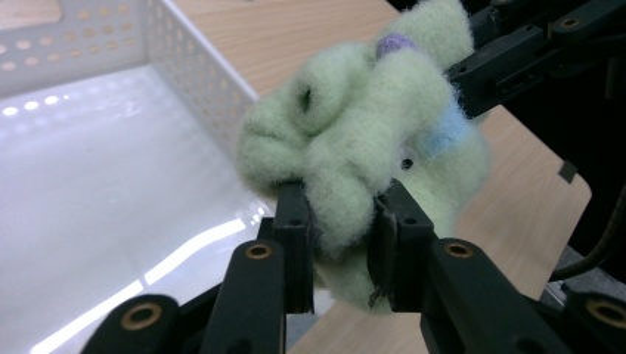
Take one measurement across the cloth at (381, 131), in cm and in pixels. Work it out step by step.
True size ≈ 6.6 cm
Endpoints: (322, 51), (452, 226)
Apparent size = √((452 - 322)² + (226 - 51)²) = 218 px
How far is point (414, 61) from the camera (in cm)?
9.0
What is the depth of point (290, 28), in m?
0.433
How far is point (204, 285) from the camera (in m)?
0.221
